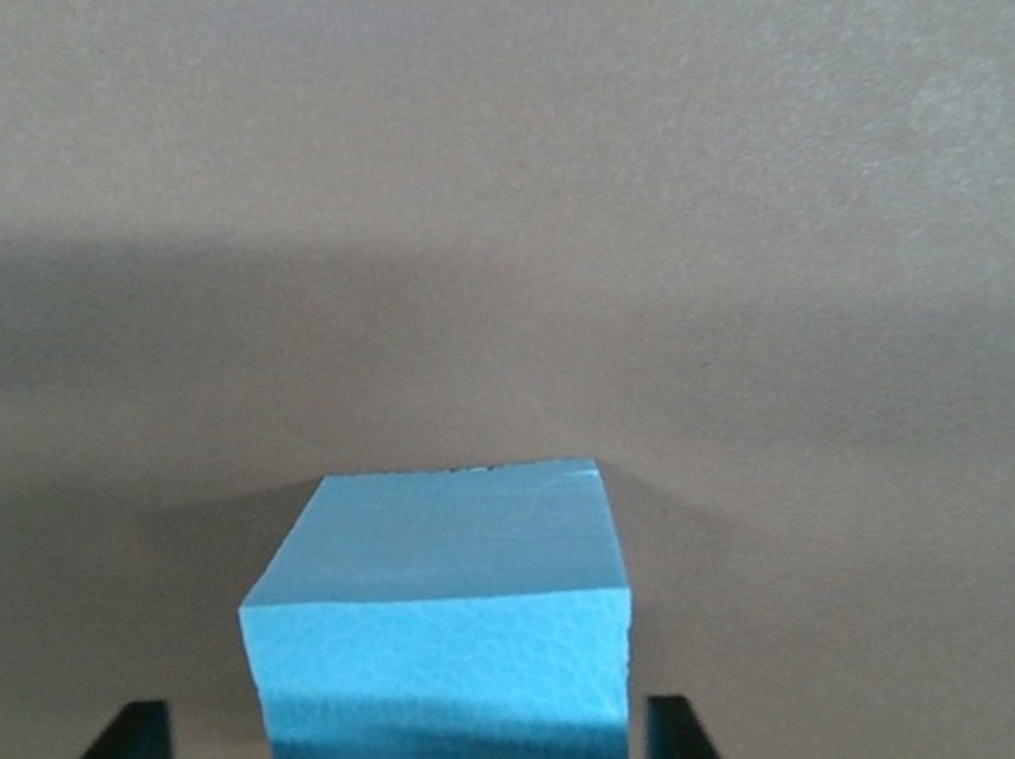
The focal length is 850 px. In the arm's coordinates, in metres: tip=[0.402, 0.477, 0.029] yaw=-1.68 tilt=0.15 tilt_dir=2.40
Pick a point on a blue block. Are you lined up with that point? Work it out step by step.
Blue block: pixel (439, 616)
Where the gripper would land: (410, 720)
Gap right in the picture ≈ 0.010 m
Gap up in the picture ≈ 0.039 m
Picture right, in the arm's axes = (cos(yaw), sin(yaw)) = (cos(-1.68), sin(-1.68)) = (-0.109, -0.994)
Picture up, in the arm's axes = (-sin(yaw), cos(yaw)) = (0.994, -0.109)
Move = gap right * picture right + gap up * picture up = 0.010 * (-0.109, -0.994) + 0.039 * (0.994, -0.109) = (0.038, -0.014) m
Goal = tip + move = (0.402, 0.477) + (0.038, -0.014) = (0.440, 0.463) m
Length of the move = sqrt(0.038^2 + (-0.014)^2) = 0.040 m
Lined up (within 0.02 m)? 0.040 >= 0.02, so no
